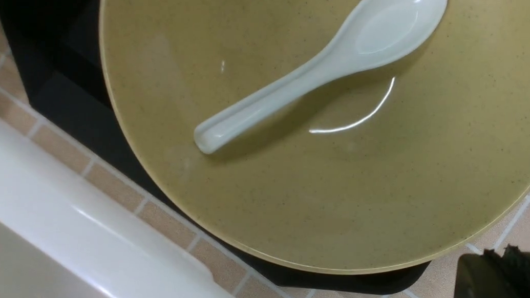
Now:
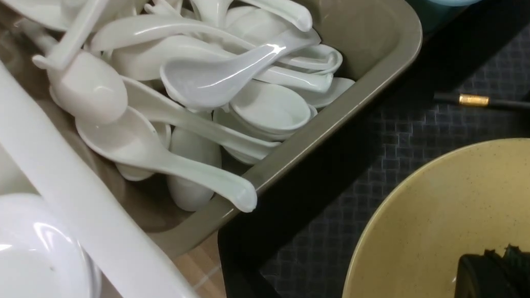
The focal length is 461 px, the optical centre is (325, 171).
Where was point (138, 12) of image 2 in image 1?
out of view
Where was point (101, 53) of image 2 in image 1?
out of view
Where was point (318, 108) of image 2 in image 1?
out of view
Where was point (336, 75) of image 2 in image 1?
out of view
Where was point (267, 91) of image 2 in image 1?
out of view
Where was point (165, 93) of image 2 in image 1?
out of view
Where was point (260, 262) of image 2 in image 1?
[58, 34]
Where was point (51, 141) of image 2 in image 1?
out of view
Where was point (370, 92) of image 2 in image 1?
out of view
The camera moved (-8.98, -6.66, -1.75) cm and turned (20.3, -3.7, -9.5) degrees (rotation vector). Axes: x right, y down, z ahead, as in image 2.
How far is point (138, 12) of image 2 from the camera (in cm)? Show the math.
In image 1: out of view, so can't triangulate
Estimated depth ≈ 34.4 cm
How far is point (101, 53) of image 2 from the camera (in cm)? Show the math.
In image 1: out of view, so can't triangulate
Estimated depth ≈ 31.2 cm
